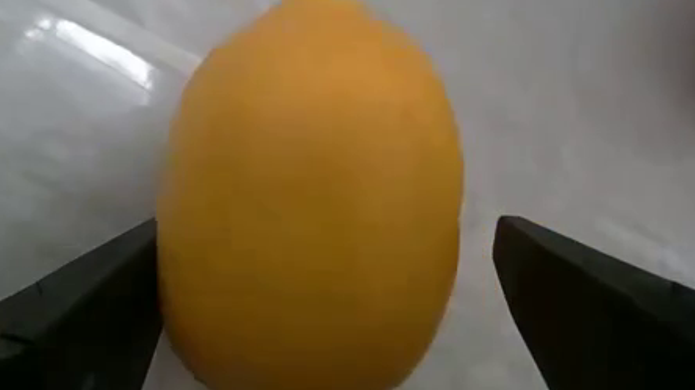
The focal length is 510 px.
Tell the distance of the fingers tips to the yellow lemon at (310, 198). 3.4 cm
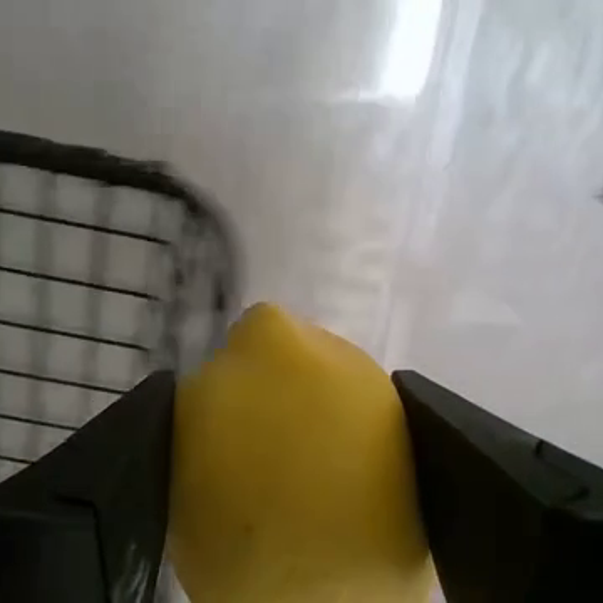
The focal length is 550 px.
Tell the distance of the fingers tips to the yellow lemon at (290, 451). 2.5 cm
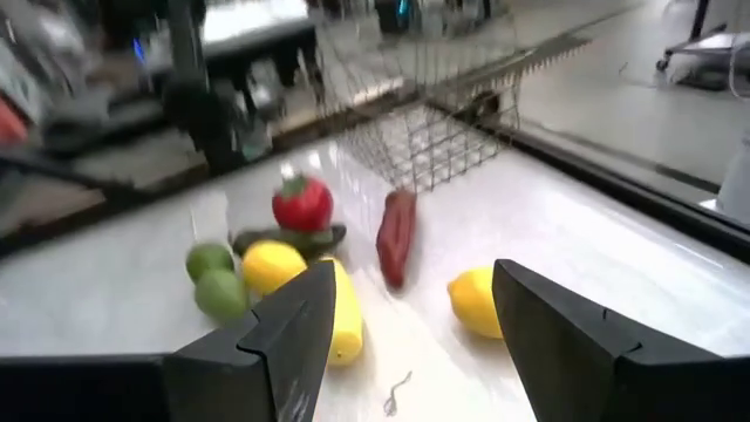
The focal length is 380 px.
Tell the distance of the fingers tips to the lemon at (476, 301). 18.2 cm
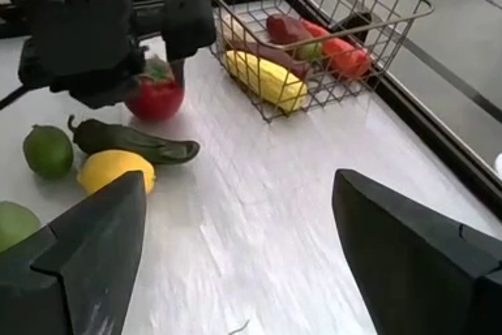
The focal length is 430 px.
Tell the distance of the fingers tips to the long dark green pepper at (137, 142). 32.1 cm
